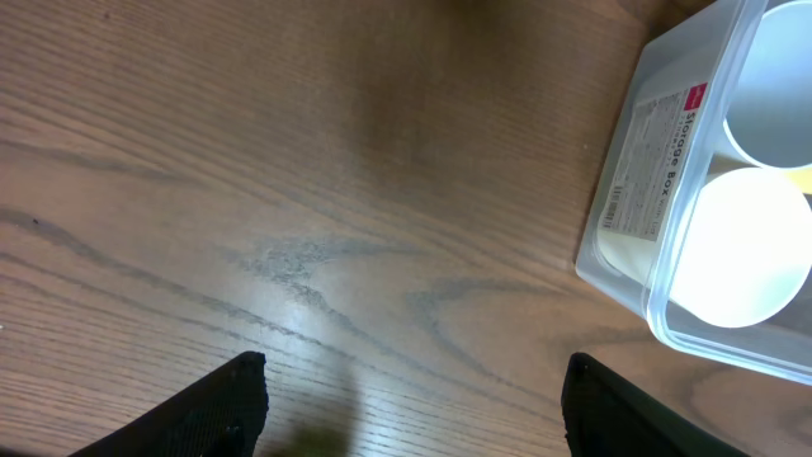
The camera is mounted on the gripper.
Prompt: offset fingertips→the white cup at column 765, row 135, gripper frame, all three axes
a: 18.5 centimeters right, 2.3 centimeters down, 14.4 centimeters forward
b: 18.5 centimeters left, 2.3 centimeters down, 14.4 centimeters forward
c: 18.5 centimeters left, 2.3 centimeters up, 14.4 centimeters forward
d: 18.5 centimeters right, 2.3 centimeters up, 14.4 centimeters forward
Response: d

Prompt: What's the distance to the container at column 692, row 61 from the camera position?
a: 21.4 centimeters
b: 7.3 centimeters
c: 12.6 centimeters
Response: a

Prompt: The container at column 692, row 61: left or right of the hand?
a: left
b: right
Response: b

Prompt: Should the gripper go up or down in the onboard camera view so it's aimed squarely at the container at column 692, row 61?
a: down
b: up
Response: b

